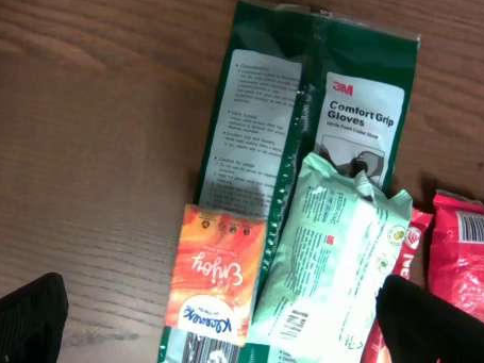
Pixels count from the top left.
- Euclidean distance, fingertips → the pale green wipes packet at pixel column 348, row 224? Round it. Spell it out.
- six inches
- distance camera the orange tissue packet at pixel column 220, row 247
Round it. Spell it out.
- eight inches
